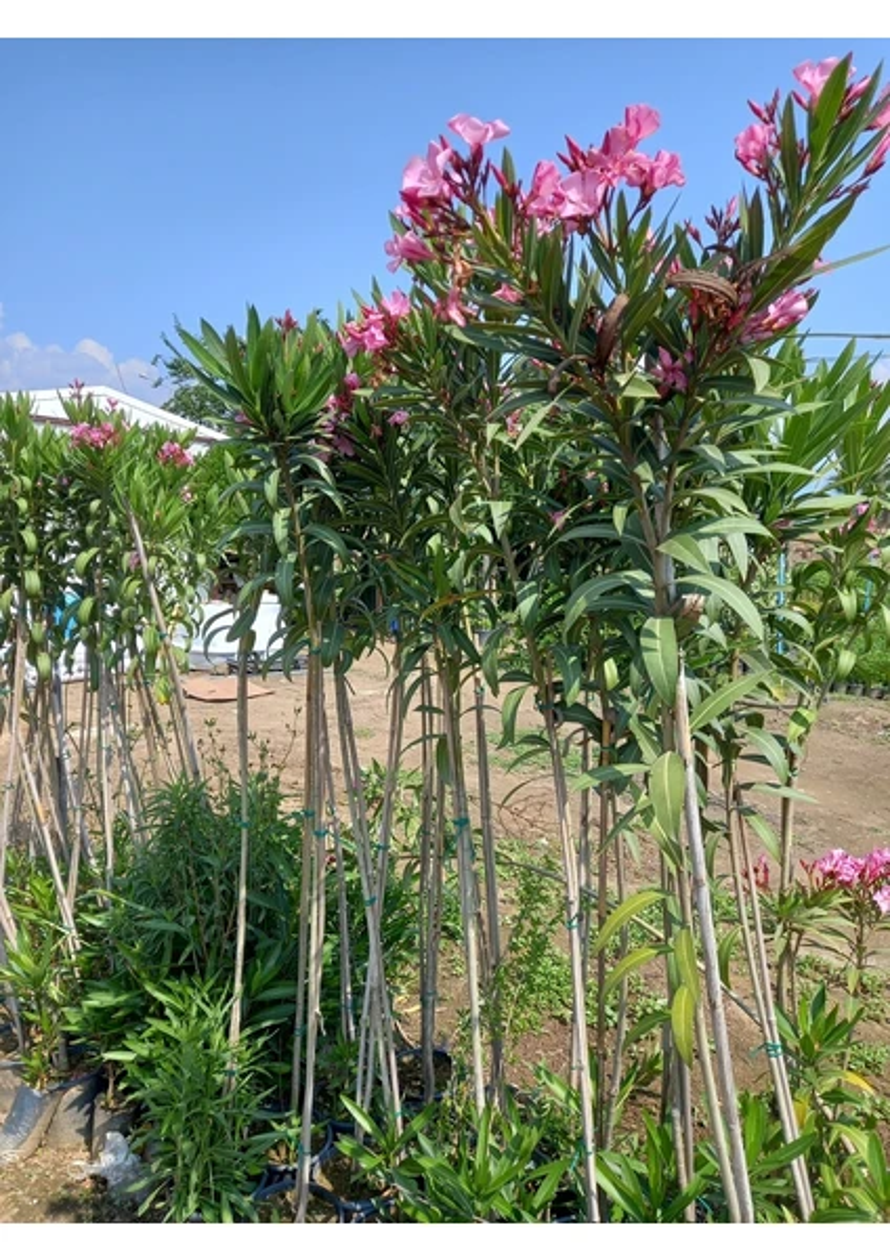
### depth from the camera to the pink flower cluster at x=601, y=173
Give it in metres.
1.65m

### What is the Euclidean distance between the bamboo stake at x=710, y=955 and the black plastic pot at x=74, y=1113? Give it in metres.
1.80m

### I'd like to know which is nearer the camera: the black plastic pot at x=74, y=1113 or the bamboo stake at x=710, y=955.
The bamboo stake

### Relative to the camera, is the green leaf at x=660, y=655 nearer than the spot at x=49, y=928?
Yes

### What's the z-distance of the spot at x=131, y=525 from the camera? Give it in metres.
3.01m

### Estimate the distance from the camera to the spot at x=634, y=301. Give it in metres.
1.66m

